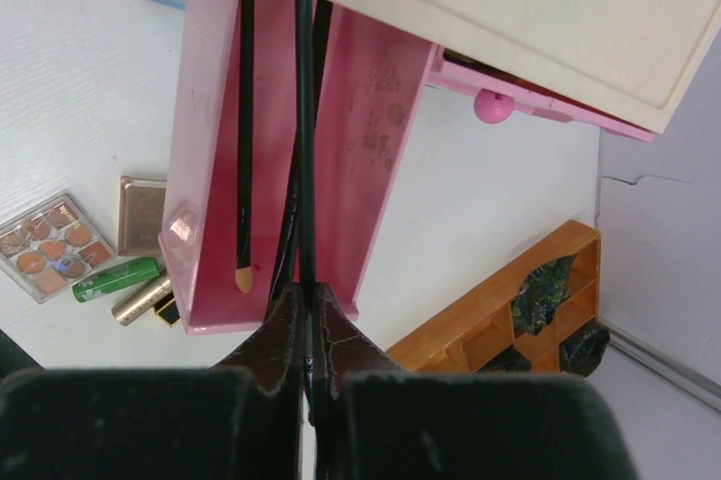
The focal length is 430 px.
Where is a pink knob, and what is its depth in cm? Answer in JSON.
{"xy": [494, 104], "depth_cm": 20.9}
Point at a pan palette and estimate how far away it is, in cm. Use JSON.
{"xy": [45, 247], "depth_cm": 33.5}
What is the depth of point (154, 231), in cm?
36.6
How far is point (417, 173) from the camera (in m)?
0.47
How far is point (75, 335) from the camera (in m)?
0.38
